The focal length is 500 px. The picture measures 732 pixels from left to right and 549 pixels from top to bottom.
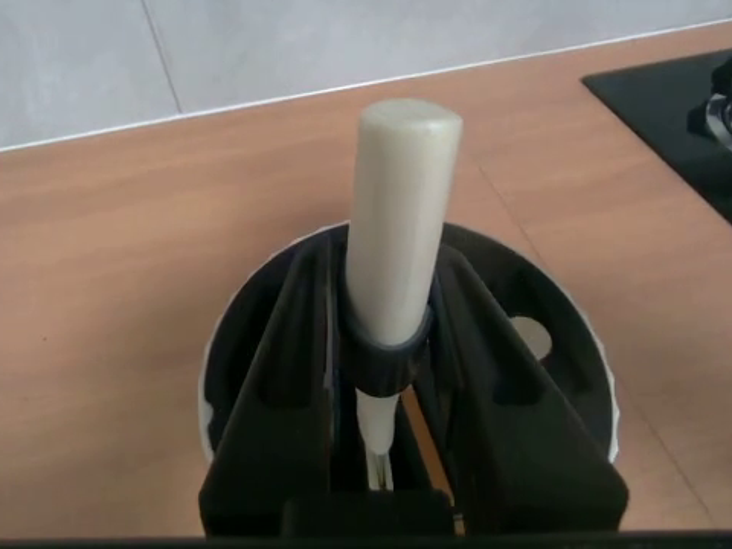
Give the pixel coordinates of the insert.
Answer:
(531, 336)

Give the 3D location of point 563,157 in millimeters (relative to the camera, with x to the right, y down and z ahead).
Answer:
(200, -118, 512)

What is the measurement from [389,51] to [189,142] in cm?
29.5

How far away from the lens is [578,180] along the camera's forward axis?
19.14 inches

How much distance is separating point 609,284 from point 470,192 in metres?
0.153

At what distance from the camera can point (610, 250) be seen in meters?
0.425

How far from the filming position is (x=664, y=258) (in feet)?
1.347

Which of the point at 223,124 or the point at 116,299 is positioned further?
the point at 223,124

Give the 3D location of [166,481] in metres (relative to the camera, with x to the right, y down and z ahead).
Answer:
(-0.142, 0.148, 0.346)

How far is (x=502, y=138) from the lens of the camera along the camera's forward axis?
1.783ft

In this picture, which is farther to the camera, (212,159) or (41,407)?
(212,159)

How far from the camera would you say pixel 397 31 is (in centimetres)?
65.6

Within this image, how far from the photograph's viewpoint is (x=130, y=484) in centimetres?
34.3

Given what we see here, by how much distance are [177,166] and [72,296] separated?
0.647 ft

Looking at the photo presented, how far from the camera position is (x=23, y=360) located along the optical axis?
0.402 meters

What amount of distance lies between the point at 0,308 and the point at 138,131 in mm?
267

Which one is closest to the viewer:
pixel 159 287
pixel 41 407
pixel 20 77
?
pixel 41 407

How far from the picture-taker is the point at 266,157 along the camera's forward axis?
58.1cm

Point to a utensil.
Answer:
[400, 182]
